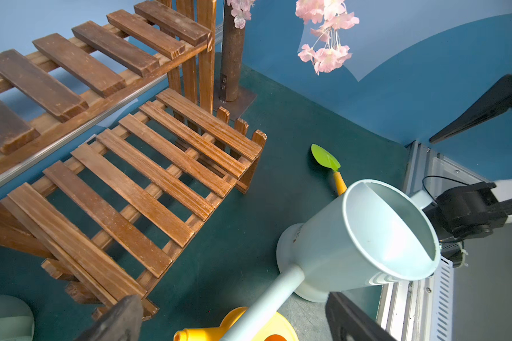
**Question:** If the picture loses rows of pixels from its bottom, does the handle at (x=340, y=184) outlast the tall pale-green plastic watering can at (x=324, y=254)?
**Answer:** yes

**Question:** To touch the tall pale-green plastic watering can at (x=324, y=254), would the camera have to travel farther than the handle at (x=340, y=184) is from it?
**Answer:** no

